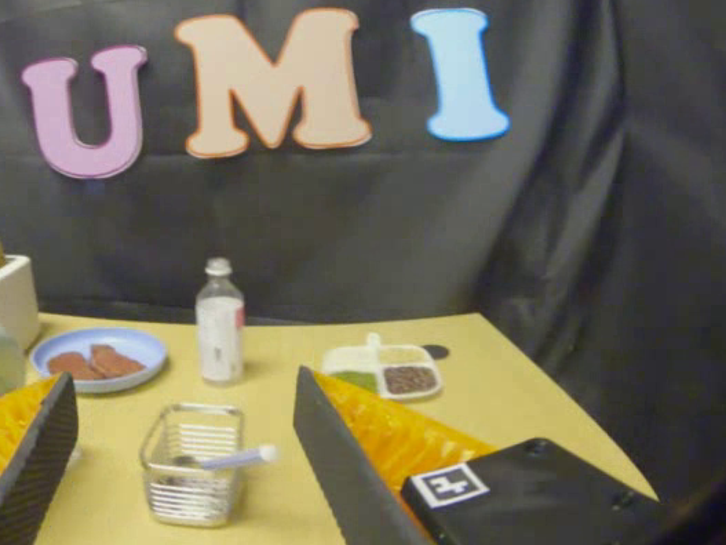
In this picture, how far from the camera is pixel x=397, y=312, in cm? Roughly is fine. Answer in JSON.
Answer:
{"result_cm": 94}
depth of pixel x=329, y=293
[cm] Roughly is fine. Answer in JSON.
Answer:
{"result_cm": 95}
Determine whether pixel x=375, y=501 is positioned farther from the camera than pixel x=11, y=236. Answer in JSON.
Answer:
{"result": false}
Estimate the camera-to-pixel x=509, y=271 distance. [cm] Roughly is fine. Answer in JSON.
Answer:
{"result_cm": 93}
